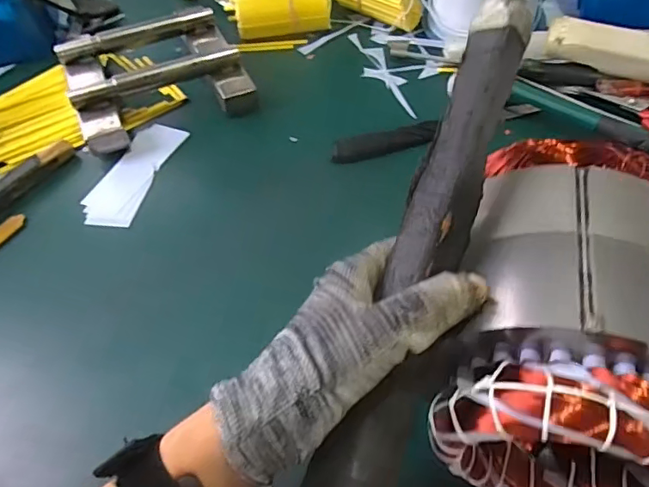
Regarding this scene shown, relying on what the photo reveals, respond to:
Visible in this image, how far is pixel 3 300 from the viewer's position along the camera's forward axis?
17.88 inches

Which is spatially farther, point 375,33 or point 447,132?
point 375,33

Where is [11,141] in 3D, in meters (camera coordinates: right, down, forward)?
(-0.327, -0.109, 0.579)

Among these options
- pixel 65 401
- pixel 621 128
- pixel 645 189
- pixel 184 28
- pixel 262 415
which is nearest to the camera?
pixel 262 415

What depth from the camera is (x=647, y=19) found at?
0.552 m

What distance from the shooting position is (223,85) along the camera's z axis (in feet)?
1.853

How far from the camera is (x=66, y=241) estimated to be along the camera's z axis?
1.611 feet

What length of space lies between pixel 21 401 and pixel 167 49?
0.450 m

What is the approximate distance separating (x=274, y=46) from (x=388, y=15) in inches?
5.72

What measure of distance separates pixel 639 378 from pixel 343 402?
0.447 feet

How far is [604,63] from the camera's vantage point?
507mm

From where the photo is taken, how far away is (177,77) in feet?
1.882

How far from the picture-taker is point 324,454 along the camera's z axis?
0.259 meters

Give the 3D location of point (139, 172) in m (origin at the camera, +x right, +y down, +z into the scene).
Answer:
(-0.181, -0.072, 0.538)

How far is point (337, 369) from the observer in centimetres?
23.0

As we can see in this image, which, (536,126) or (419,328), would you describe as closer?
(419,328)

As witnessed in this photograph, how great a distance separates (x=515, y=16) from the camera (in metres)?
0.275

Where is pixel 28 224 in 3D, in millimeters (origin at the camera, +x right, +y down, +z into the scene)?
(-272, -19, 513)

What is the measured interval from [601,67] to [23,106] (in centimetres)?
63.1

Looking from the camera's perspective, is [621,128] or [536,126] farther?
[536,126]

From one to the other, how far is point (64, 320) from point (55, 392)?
0.188 feet

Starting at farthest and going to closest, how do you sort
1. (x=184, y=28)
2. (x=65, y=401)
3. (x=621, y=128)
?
(x=184, y=28), (x=621, y=128), (x=65, y=401)

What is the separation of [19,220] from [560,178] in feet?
1.563
